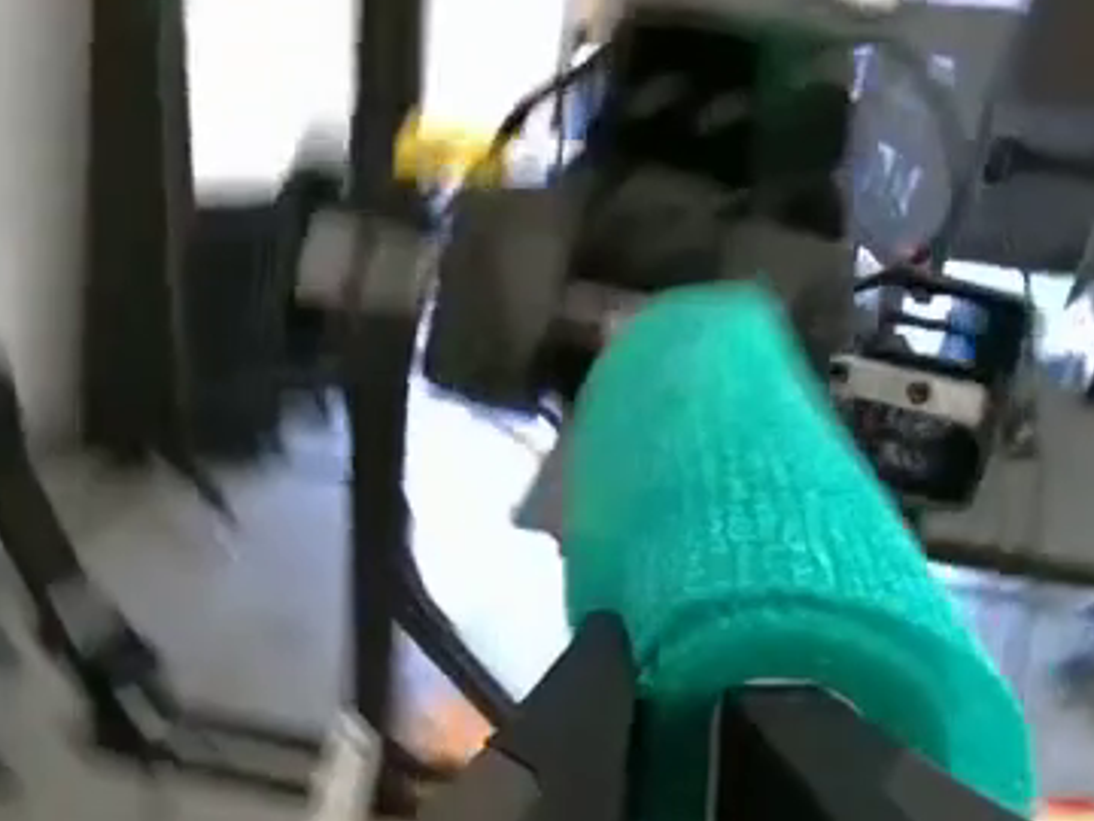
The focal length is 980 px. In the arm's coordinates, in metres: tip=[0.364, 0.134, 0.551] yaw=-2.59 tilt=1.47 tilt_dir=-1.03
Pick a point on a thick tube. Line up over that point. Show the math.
Thick tube: at (761, 509)
Going straight down, the gripper lands at: (675, 660)
Offset right in the picture ~ 0.006 m
Offset up in the picture ~ 0.001 m
Picture right, in the arm's axes = (cos(yaw), sin(yaw)) = (cos(-2.59), sin(-2.59)) = (-0.852, -0.524)
Picture up, in the arm's axes = (-sin(yaw), cos(yaw)) = (0.524, -0.852)
Move = offset right * picture right + offset up * picture up = 0.006 * (-0.852, -0.524) + 0.001 * (0.524, -0.852) = (-0.005, -0.004) m
Goal = tip + move = (0.364, 0.134) + (-0.005, -0.004) = (0.359, 0.130) m
Length of the move = sqrt((-0.005)**2 + (-0.004)**2) = 0.006 m
Already lined up (within 0.02 m)? 0.006 < 0.02, so yes
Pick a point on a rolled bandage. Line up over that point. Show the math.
Rolled bandage: at (660, 655)
Going straight down, the gripper lands at: (675, 660)
Offset right in the picture ~ -0.004 m
Offset up in the picture ~ -0.015 m
Picture right, in the arm's axes = (cos(yaw), sin(yaw)) = (cos(-2.59), sin(-2.59)) = (-0.852, -0.524)
Picture up, in the arm's axes = (-sin(yaw), cos(yaw)) = (0.524, -0.852)
Move = offset right * picture right + offset up * picture up = -0.004 * (-0.852, -0.524) + (-0.015) * (0.524, -0.852) = (-0.004, 0.015) m
Goal = tip + move = (0.364, 0.134) + (-0.004, 0.015) = (0.360, 0.149) m
Length of the move = sqrt((-0.004)**2 + 0.015**2) = 0.016 m
Already lined up (within 0.02 m)? 0.016 < 0.02, so yes
